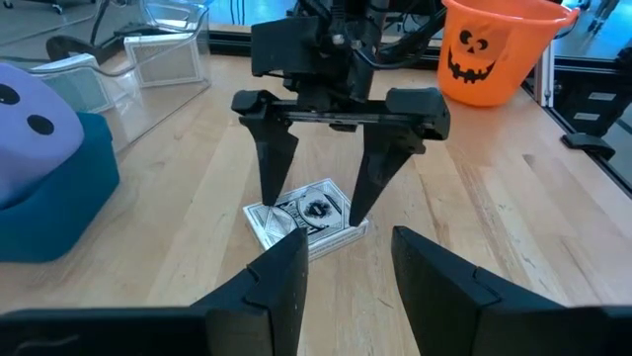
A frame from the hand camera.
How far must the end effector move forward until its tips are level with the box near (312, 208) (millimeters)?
169 millimeters along the approach axis.
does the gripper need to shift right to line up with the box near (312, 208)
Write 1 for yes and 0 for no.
0
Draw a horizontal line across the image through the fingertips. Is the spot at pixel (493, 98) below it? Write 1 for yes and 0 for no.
0.
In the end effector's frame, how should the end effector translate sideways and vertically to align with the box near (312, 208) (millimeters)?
You'd move 16 millimeters left and 66 millimeters down.
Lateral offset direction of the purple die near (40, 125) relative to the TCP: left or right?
Going by the photo, left.
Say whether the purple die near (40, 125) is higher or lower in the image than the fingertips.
The purple die near (40, 125) is higher in the image.
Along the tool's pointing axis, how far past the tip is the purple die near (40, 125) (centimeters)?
Something like 13.4 centimeters.
